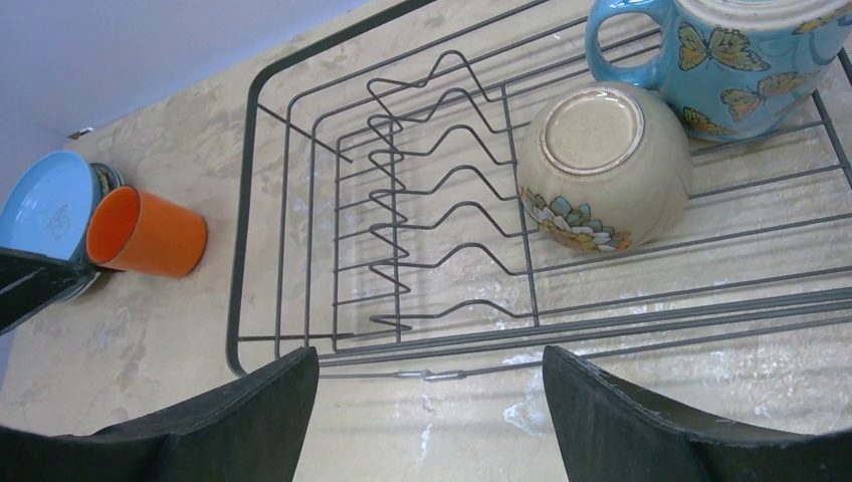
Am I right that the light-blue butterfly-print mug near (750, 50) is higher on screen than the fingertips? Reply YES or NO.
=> YES
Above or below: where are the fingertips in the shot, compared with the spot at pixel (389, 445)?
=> above
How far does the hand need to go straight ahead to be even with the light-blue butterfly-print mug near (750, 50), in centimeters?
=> 12.4 cm
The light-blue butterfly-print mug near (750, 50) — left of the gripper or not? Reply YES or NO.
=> NO
